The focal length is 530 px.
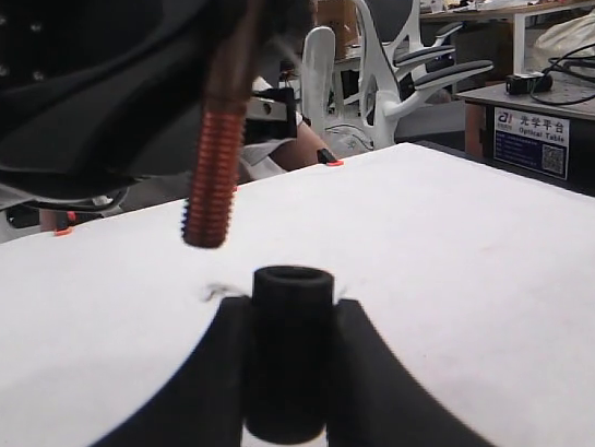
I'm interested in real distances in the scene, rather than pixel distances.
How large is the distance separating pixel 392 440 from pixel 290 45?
7.0 cm

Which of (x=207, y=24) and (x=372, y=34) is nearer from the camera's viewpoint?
(x=207, y=24)

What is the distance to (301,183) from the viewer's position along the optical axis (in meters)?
0.655

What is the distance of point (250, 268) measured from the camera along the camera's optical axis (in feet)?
1.476

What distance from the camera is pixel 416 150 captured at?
72.8 cm

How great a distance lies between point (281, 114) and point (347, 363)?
0.125m

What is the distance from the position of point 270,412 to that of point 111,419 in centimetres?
22.8

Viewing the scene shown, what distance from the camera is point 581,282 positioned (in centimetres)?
36.8

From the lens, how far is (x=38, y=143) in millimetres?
122

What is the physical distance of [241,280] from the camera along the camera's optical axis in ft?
1.421

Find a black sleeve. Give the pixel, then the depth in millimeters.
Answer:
(288, 348), 105 millimeters

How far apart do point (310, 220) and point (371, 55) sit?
62.55 inches

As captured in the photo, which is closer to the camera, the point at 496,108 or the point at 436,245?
the point at 436,245

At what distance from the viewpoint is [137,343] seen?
365 mm

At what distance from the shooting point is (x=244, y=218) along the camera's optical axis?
566 millimetres

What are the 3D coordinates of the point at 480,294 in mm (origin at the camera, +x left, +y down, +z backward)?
(-125, 48, -370)

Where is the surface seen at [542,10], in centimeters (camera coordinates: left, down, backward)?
(-121.5, -105.9, -264.1)
